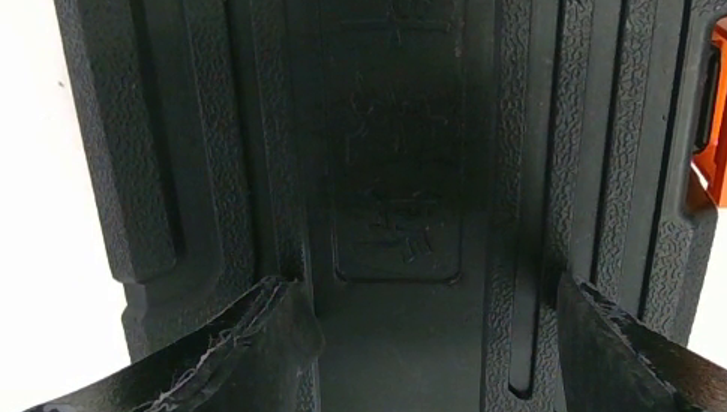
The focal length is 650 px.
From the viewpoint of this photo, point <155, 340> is 17 cm away.
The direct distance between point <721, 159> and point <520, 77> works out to 5 cm.
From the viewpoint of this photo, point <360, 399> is 17 cm away.
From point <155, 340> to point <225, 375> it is 8 cm.
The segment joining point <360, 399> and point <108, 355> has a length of 11 cm.
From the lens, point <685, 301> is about 15 cm away.
